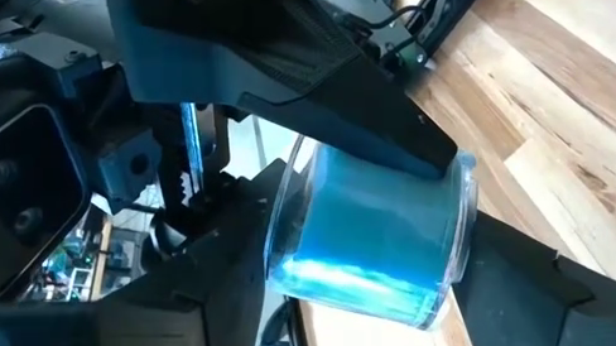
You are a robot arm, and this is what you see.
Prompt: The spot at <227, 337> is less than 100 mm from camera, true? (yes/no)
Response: yes

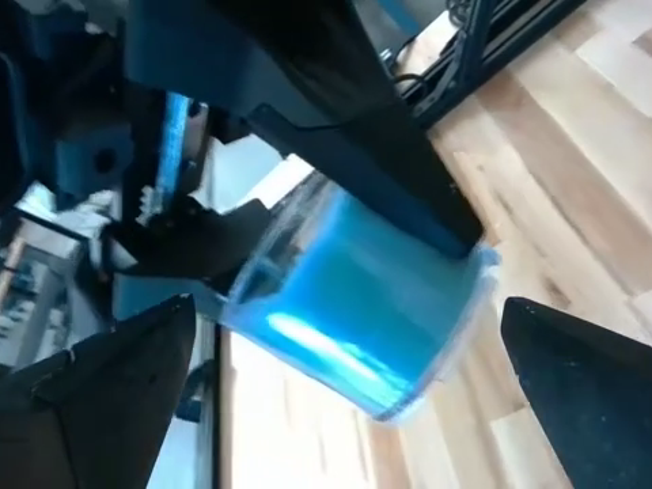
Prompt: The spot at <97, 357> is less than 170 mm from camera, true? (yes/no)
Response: yes

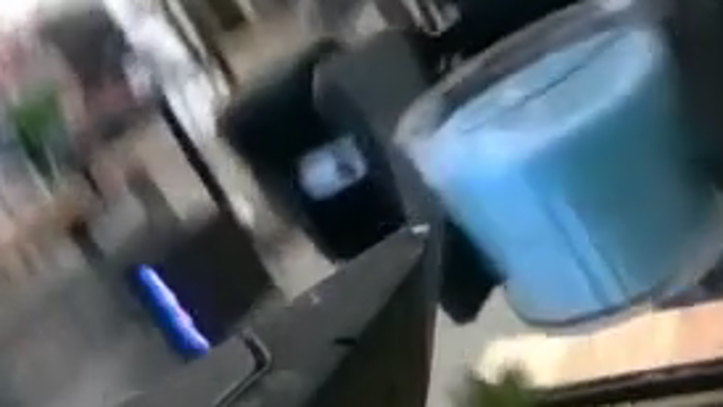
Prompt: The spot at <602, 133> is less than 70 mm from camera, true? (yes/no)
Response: no

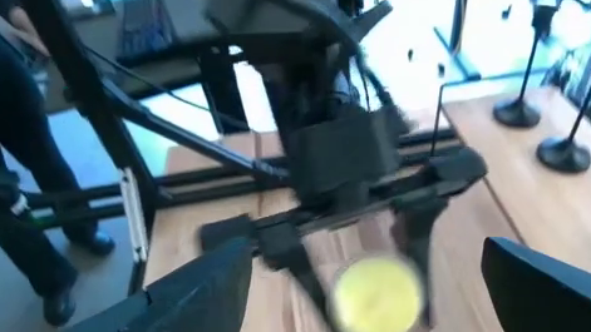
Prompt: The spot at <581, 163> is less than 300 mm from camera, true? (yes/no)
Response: no

